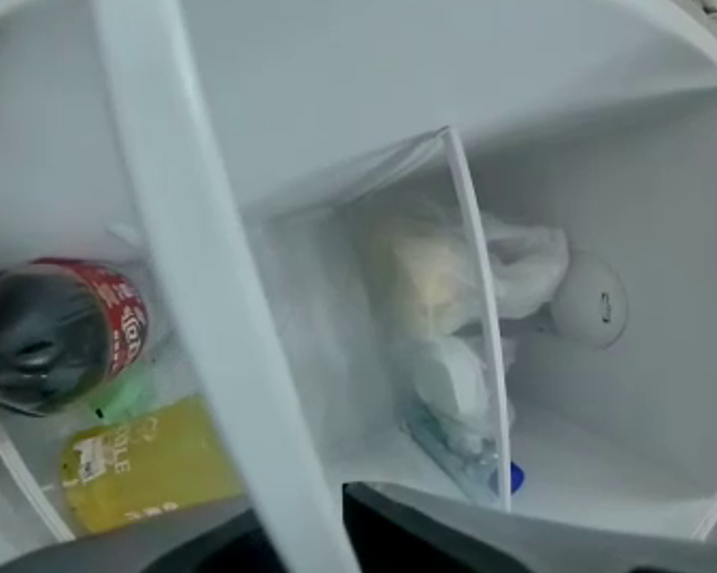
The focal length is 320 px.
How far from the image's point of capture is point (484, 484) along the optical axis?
0.340m

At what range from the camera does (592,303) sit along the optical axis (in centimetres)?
35.0

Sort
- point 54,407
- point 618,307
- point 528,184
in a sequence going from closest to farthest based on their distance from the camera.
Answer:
point 54,407
point 618,307
point 528,184

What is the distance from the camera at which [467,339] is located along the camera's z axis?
353mm

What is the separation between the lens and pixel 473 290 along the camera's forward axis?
36.0 centimetres

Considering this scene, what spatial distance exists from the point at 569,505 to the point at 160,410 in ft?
1.481

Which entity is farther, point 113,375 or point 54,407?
point 113,375

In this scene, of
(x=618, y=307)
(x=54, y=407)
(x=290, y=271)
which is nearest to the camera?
(x=54, y=407)

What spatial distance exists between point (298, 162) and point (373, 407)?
429 mm

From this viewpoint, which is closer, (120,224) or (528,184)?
(120,224)

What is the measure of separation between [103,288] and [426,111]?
9.93 inches

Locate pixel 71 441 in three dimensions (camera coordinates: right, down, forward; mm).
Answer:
(-254, 131, 199)

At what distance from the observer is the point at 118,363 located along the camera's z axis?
201 millimetres

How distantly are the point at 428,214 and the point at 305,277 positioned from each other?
19.7 cm

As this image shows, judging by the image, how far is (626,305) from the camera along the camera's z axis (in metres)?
0.314

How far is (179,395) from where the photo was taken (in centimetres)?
42.1

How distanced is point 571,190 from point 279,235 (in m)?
0.380

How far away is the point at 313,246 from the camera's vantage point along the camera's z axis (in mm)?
478

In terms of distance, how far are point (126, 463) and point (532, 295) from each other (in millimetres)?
440

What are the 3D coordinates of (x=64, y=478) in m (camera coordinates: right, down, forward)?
(-0.235, 0.147, 0.168)

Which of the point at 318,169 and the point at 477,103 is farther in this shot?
the point at 318,169

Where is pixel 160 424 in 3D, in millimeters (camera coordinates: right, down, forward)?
(-159, 109, 214)

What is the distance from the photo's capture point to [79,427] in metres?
0.240
